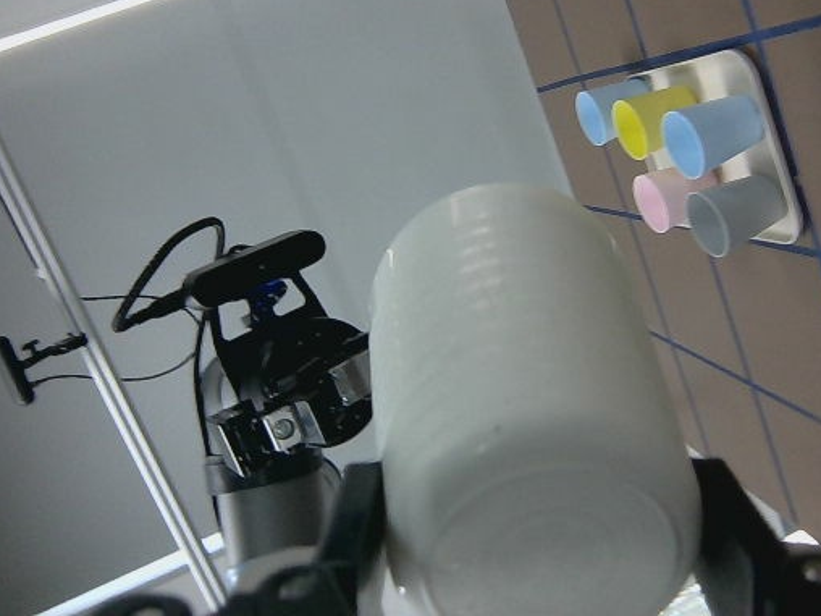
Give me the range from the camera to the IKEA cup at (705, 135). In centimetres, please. 76.4 centimetres, roughly.
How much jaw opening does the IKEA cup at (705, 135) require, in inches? Around 2.5 inches, I'd say.
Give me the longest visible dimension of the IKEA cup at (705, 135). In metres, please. Somewhere around 0.101 metres.
